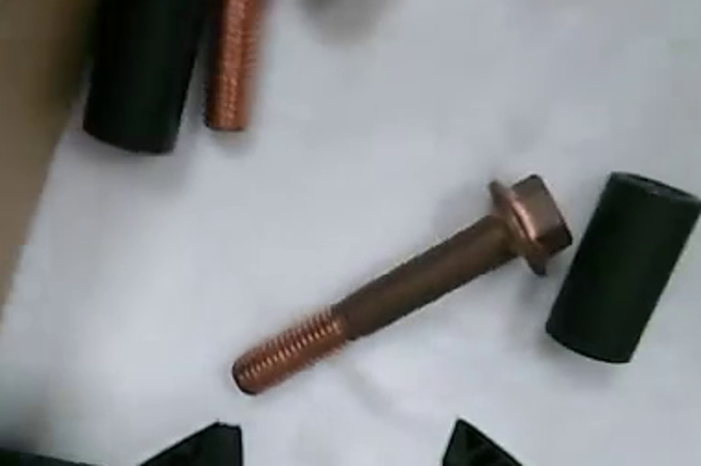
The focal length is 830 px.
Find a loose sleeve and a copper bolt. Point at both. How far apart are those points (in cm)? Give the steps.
Loose sleeve: pixel (622, 266), depth ≈ 16.6 cm
Copper bolt: pixel (406, 282), depth ≈ 17.7 cm
Offset across the image ≈ 4.1 cm
Depth offset = 17.7 − 16.6 = 1.1 cm
Distance = √(offset across the image² + depth offset²) = √(4.1² + 1.1²) = 4.2 cm
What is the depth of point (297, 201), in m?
0.186
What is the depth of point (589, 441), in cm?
20.1
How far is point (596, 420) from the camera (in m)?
0.199
